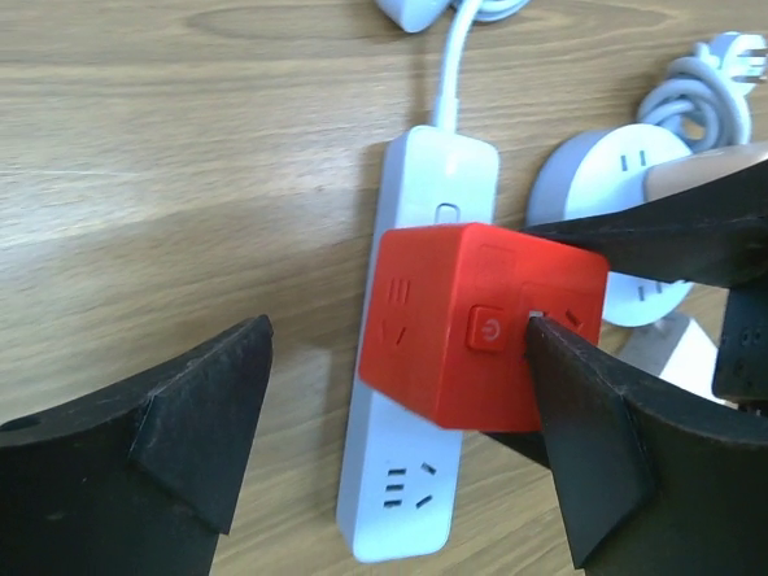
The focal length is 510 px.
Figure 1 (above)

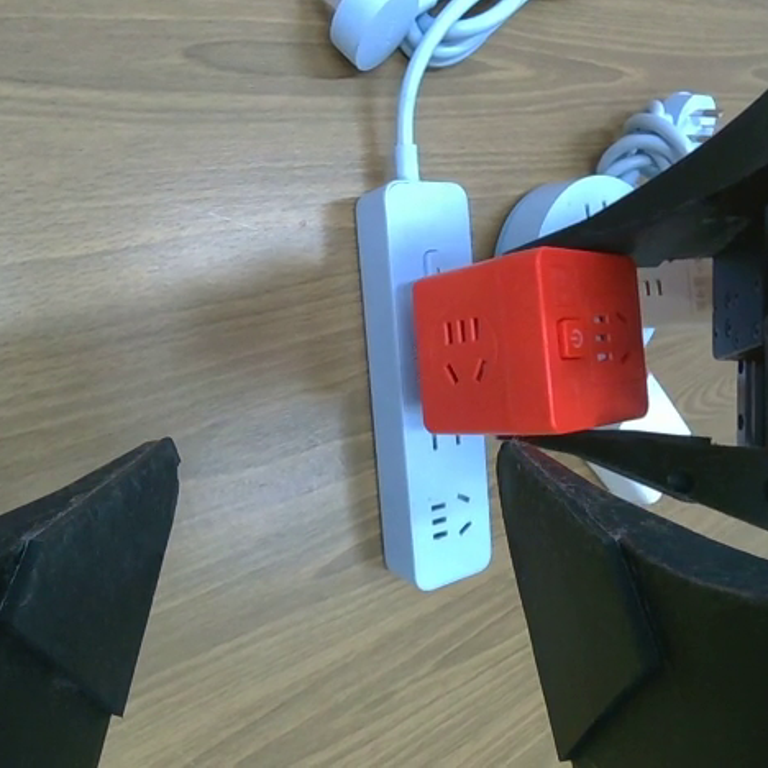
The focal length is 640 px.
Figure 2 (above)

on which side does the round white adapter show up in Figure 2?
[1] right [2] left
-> 1
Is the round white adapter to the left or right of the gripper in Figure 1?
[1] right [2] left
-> 1
